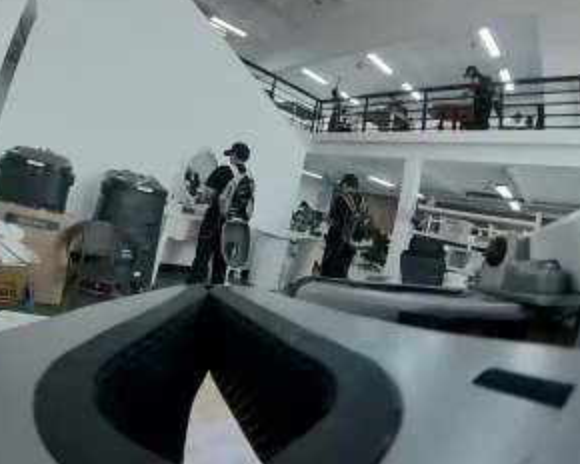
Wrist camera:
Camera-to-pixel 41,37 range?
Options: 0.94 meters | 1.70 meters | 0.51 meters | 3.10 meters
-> 1.70 meters
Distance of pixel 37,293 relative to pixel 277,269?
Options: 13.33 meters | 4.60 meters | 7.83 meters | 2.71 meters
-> 2.71 meters
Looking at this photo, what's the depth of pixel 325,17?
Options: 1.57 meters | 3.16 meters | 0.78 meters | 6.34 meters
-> 6.34 meters
